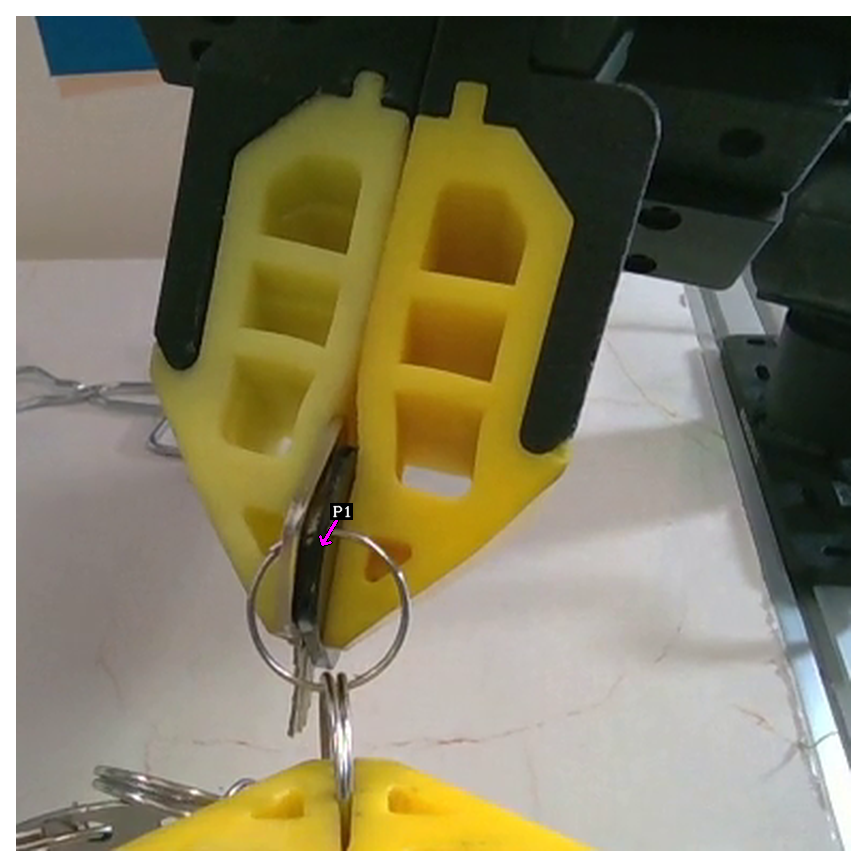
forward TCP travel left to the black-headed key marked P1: 0.6 in
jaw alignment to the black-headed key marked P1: left by 0.1 in, up by 1.0 in
